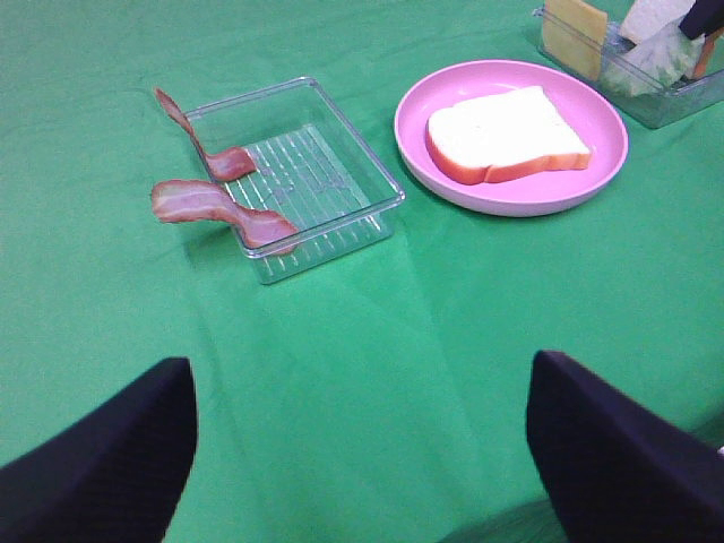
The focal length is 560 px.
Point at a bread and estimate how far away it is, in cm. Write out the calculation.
Position in the image: (493, 138)
Edges: (426, 148), (569, 125)
Apparent span = sqrt((569 - 426)^2 + (148 - 125)^2) = 145 px
Physical span: about 13.2 cm
Distance = focal length * physical span / apparent span = 560 * 13.2 / 145 = 51.0 cm
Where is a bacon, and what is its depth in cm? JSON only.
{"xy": [179, 200], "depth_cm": 40.6}
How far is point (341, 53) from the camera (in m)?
0.662
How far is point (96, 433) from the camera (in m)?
0.085
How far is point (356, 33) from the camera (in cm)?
69.3
